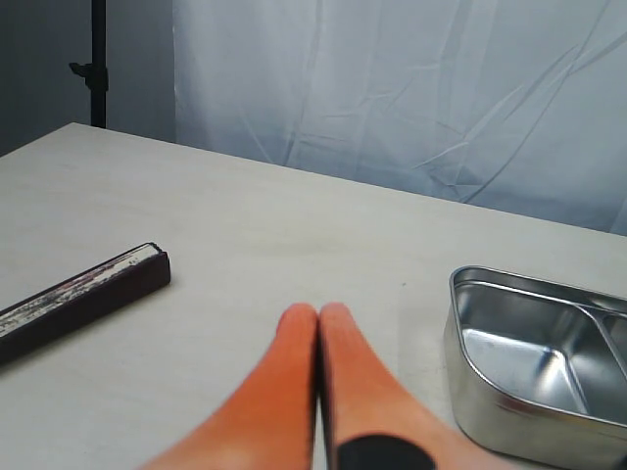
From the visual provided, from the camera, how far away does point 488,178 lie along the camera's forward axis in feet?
2.511

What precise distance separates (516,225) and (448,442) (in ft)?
2.187

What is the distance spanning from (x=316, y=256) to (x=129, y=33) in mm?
483

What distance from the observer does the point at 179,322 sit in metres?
0.400

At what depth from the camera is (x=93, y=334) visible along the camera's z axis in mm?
375

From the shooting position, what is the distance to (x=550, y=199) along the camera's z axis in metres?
0.768

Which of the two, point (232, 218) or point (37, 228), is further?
point (232, 218)

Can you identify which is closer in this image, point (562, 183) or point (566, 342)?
point (566, 342)

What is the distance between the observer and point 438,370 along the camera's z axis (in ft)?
1.313

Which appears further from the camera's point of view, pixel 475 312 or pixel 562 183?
pixel 562 183

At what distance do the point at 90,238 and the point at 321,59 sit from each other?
1.356 ft

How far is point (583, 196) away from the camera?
0.758 metres

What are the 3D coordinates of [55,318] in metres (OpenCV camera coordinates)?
(-0.187, 0.077, 0.355)

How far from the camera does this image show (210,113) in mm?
785

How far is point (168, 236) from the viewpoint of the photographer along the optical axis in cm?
50.7

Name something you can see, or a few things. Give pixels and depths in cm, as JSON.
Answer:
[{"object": "dark flat bar", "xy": [78, 299], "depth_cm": 36.7}]

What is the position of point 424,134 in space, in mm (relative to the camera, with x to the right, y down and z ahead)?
(173, -122, 746)

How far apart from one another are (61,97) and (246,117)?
0.450 m
